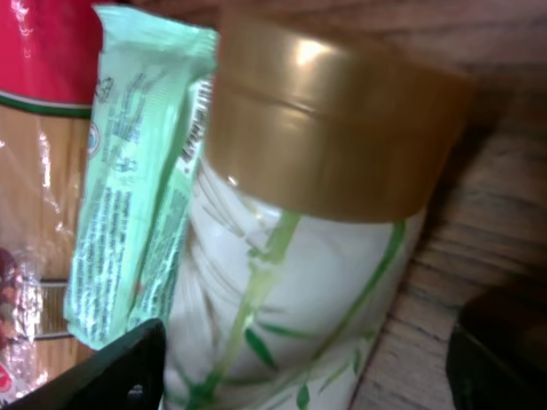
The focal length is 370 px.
Ignoring sideways offset, the packet near 156,58 is ahead of the fingertips along the tool axis by 53 millimeters.
The left-right offset of the packet near 156,58 with respect to the end effector is 48 millimeters to the left.
